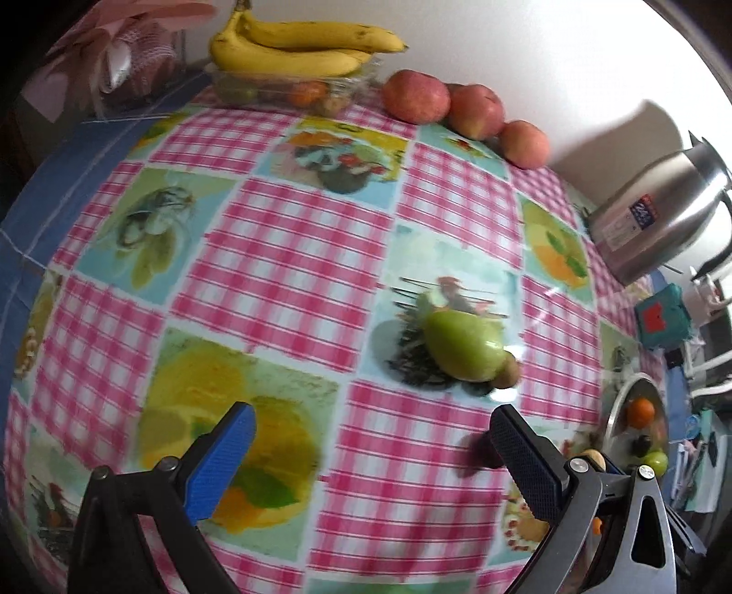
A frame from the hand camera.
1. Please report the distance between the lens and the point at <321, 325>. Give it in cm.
17 cm
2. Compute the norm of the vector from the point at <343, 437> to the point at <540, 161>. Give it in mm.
384 mm
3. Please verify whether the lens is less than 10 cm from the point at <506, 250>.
no
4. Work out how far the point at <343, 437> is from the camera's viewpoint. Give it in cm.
15 cm
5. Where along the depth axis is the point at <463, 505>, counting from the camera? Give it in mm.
148 mm
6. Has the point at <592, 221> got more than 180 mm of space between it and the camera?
yes
